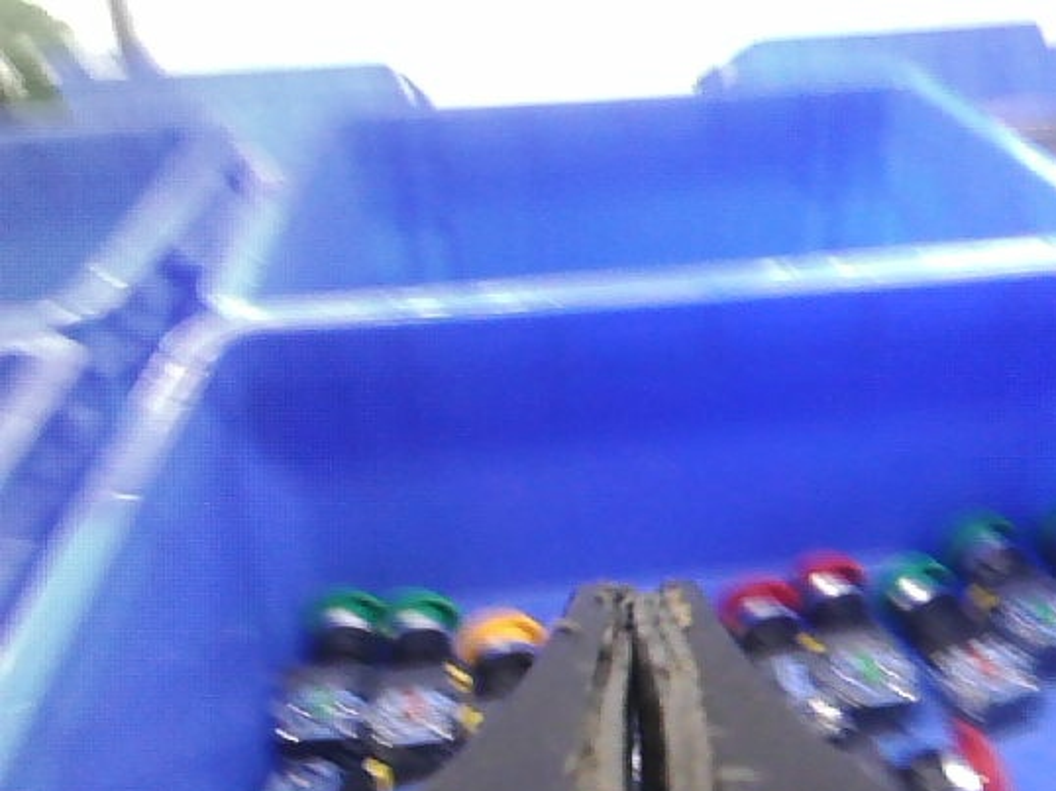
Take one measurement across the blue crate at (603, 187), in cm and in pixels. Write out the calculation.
Actual size ≈ 42.2 cm
Opposite edges: (280, 221), (1042, 156)
Size in the image = √((1042 - 280)² + (221 - 156)²) = 765 px
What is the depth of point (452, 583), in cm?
47.0
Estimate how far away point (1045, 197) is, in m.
0.514
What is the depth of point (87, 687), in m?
0.259
